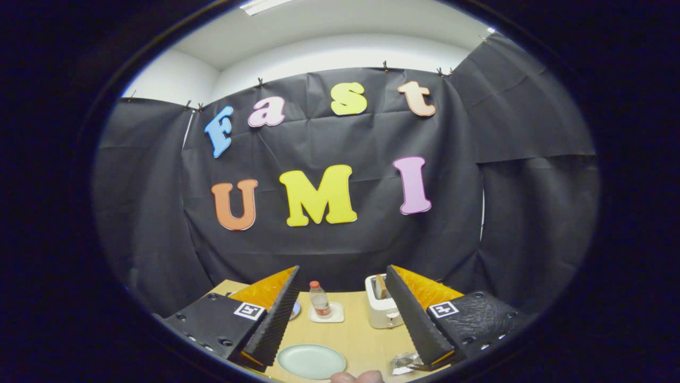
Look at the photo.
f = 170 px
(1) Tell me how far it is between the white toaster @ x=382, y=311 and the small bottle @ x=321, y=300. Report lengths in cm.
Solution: 20.8 cm.
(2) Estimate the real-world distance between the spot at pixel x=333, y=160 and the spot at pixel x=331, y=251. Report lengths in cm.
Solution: 50.7 cm.
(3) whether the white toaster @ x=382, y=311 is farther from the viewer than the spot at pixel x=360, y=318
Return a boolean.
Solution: False
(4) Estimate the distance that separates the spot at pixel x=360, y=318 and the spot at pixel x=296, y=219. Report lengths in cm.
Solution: 59.5 cm.
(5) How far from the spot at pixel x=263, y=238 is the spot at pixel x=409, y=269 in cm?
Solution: 80.9 cm.
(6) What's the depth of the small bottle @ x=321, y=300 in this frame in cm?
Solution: 45.6 cm.
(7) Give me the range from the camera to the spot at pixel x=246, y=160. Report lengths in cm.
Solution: 81.2 cm.
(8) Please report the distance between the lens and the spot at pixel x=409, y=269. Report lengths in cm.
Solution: 80.4 cm.
